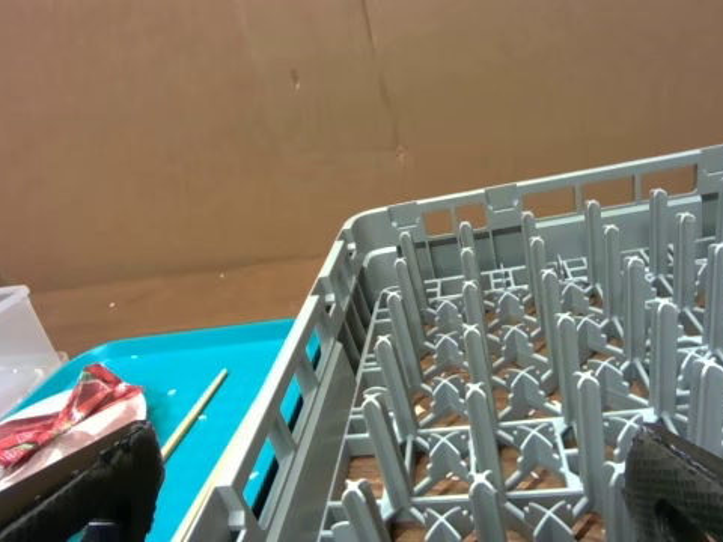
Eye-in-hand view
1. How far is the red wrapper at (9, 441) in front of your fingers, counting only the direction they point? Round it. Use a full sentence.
In the pointing direction, the distance still to close between the jaws and the red wrapper at (9, 441) is 0.17 m.
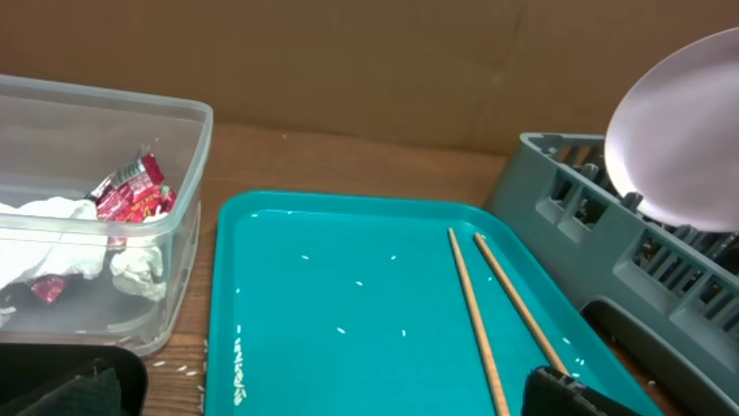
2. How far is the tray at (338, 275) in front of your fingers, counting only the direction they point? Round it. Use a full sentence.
In the pointing direction, the distance still to close between the jaws and the tray at (338, 275) is 0.24 m.
